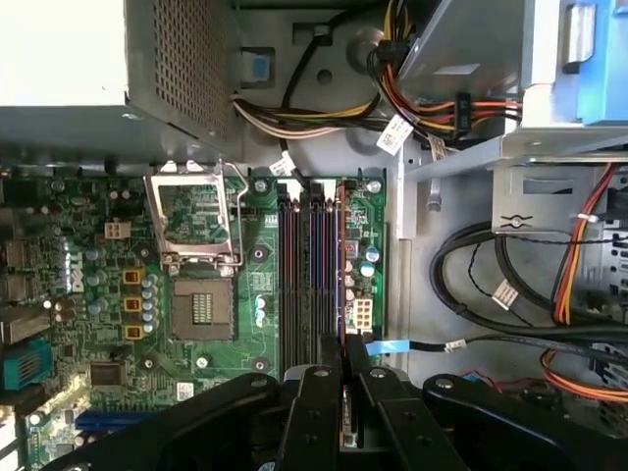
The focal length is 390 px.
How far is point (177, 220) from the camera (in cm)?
24.9
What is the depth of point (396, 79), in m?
0.202
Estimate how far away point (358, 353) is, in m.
0.142
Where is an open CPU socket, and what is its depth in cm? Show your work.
Pixel: (201, 309)
Opposite edges: (172, 309), (233, 309)
Apparent size = 233 - 172 = 61 px
True size ~ 4.0 cm
Depth = focal length * true size / apparent size = 390 * 4.0 / 61 = 25.6 cm
